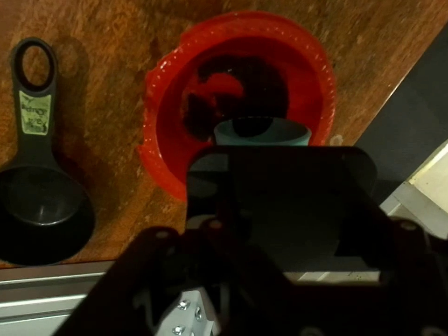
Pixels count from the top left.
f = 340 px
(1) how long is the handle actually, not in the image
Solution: 3.1 inches
